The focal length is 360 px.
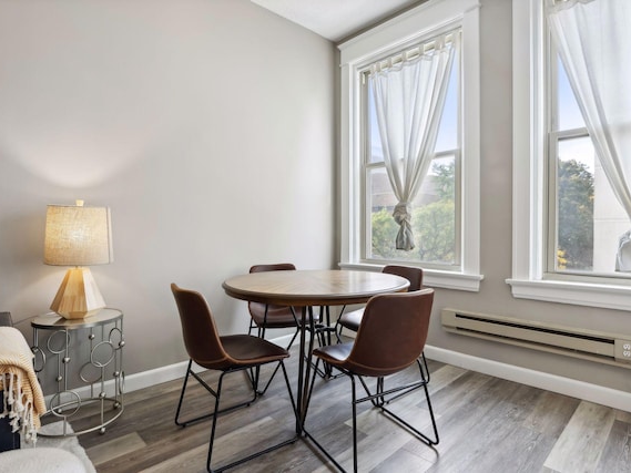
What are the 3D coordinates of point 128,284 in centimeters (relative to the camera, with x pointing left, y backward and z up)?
(128, -249, -33)

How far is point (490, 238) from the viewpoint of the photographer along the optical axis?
9.04 ft

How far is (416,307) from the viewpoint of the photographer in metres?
1.62

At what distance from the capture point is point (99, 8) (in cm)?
234

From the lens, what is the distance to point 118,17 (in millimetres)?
2420

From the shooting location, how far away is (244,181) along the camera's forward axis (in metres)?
3.12

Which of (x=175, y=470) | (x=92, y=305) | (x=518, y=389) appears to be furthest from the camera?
(x=518, y=389)

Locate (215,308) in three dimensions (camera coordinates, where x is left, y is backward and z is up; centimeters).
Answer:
(81, -295, -59)

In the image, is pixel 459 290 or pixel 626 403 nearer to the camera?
pixel 626 403

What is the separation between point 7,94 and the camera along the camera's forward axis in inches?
81.3

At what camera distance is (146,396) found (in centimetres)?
243

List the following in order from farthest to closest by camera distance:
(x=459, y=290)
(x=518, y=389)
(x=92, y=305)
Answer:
(x=459, y=290)
(x=518, y=389)
(x=92, y=305)

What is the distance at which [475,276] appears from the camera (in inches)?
110

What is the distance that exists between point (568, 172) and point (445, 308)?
1.36m

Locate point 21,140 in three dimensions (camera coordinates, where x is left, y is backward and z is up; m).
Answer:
(1.69, -2.11, 0.56)

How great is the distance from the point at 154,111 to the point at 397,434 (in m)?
2.61

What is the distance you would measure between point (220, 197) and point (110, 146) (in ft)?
2.76

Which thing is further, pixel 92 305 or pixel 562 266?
pixel 562 266

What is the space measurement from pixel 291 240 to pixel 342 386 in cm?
146

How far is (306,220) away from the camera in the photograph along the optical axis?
3.66m

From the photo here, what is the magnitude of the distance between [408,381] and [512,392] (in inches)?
27.1

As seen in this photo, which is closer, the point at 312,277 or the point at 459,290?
the point at 312,277

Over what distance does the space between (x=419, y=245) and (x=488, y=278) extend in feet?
2.39
